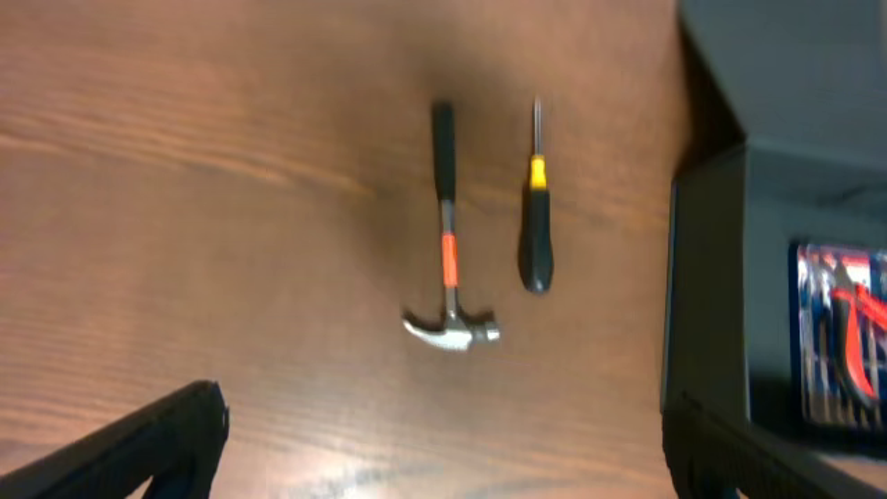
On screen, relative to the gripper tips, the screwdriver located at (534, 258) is higher.
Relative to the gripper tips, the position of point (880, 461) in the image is lower.
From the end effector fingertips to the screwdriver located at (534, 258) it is 9.2 inches.
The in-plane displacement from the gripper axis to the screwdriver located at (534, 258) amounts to 2.4 inches right and 2.9 inches down.
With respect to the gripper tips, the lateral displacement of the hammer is 0.5 inches right.
